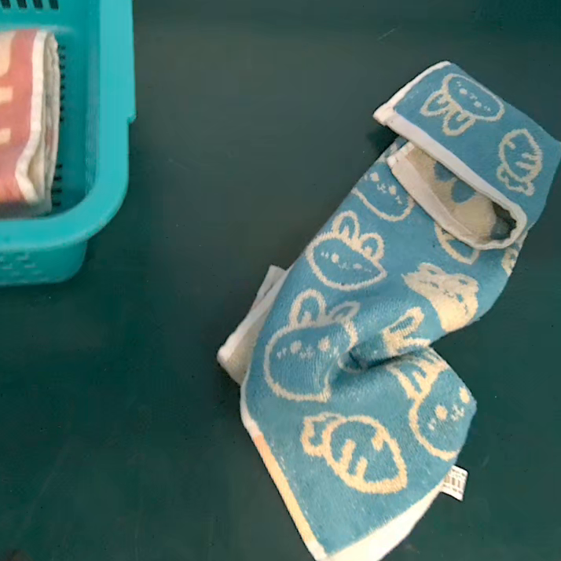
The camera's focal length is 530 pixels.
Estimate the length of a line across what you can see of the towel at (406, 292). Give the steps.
Actual size ~ 28.0 cm
Opposite edges: (283, 497), (517, 110)
Size in the image = sqrt((517 - 283)**2 + (497 - 110)**2) = 452 px
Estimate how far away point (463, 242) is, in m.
0.34
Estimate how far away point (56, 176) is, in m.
0.33
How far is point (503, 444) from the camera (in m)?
0.30
